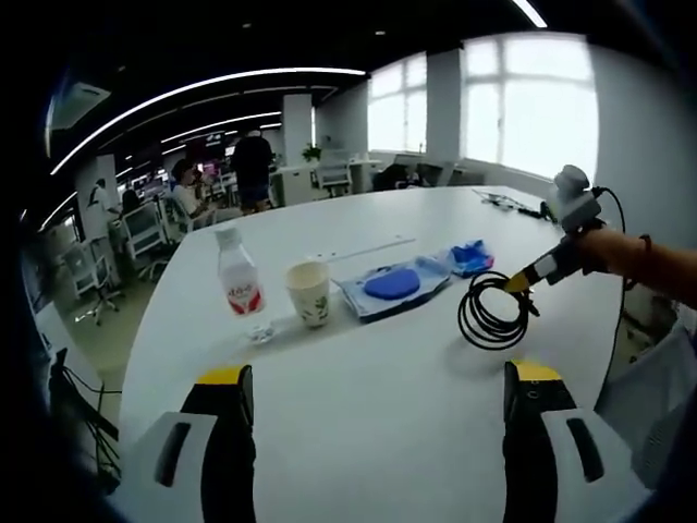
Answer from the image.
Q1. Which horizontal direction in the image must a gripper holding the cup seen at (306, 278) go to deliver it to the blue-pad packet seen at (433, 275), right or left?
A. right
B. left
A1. A. right

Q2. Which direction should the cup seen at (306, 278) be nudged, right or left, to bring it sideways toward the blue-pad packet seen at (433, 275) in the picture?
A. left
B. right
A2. B. right

